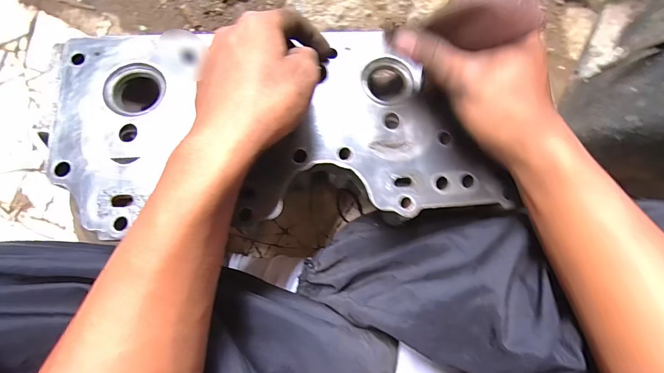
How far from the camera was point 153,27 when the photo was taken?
0.392 metres

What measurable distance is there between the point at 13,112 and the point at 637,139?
0.644m

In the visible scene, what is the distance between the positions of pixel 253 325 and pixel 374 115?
0.200 m

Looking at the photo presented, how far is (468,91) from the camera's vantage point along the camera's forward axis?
23.3cm

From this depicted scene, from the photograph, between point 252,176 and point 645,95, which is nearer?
point 252,176

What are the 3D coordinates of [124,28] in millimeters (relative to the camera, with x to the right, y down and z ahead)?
(-231, -176, 386)

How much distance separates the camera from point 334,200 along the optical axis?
43.0 cm

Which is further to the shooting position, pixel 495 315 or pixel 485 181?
pixel 485 181

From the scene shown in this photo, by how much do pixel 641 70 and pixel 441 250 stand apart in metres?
0.281

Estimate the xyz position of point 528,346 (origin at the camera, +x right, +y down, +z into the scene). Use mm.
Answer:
(141, 115, 249)

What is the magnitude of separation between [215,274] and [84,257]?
0.368 ft

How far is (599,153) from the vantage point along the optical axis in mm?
389

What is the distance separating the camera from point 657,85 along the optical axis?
32.7 centimetres

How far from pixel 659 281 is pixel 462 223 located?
149mm

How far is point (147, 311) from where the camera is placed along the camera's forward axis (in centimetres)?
18.7

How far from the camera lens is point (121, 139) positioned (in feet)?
0.878

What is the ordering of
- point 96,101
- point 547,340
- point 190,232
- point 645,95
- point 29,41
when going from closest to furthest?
1. point 190,232
2. point 547,340
3. point 96,101
4. point 645,95
5. point 29,41

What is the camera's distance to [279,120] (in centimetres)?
21.3

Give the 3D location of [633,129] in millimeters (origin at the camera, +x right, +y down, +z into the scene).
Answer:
(294, -56, 339)

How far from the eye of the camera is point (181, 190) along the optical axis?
0.630ft

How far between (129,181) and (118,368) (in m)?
0.133

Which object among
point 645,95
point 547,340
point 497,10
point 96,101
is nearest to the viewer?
point 497,10

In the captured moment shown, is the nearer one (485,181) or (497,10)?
(497,10)
